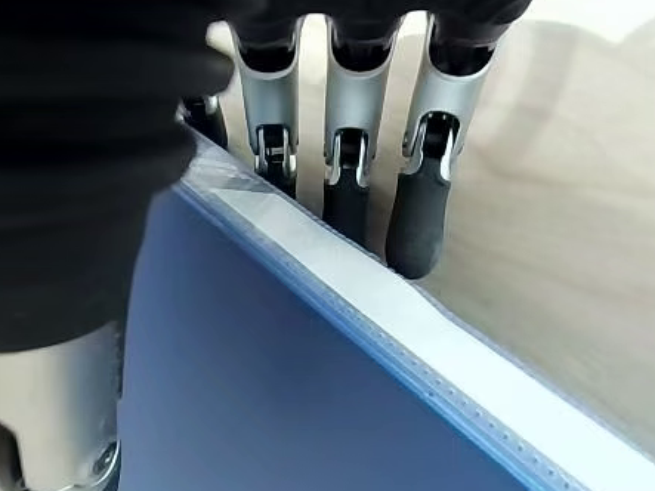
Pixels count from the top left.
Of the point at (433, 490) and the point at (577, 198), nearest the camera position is the point at (433, 490).
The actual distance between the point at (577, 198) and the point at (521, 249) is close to 0.8 inches.
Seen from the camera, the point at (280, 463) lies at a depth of 3.9 inches.
